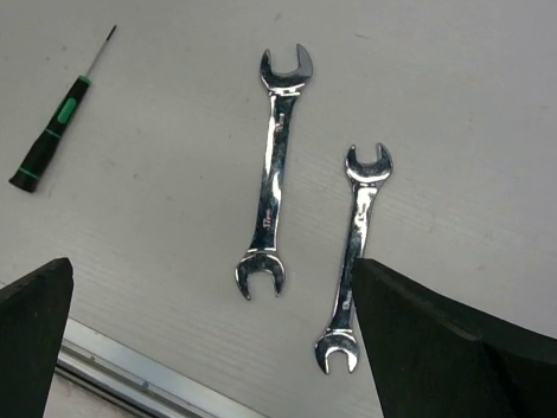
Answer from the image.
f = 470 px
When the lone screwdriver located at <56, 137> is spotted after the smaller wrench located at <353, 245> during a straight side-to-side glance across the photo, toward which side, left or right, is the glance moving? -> left
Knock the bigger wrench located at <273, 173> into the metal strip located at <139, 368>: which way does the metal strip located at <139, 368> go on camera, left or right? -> left
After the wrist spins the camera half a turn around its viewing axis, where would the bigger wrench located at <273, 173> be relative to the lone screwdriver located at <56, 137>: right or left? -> left
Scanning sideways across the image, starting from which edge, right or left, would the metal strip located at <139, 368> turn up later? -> right
